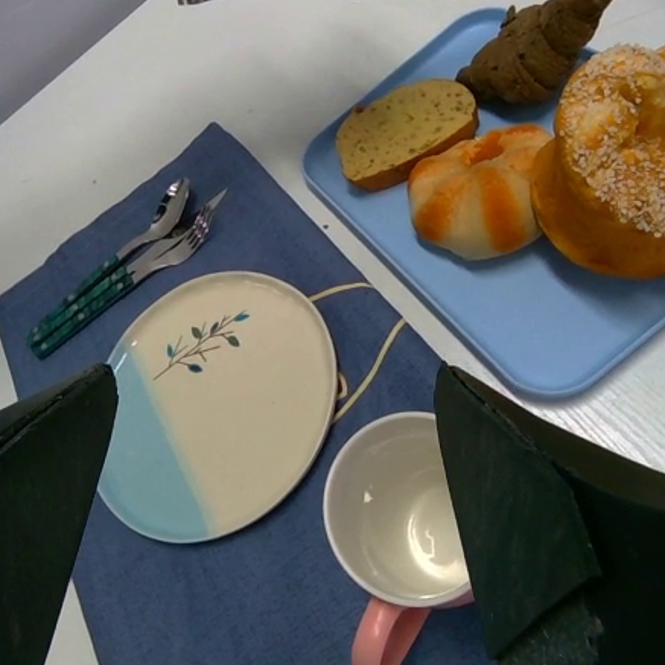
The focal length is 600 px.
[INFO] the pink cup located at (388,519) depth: 30 cm
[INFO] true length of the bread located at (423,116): 11 cm
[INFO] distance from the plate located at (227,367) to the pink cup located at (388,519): 19 cm
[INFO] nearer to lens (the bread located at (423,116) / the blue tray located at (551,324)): The blue tray
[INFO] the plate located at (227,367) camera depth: 45 cm
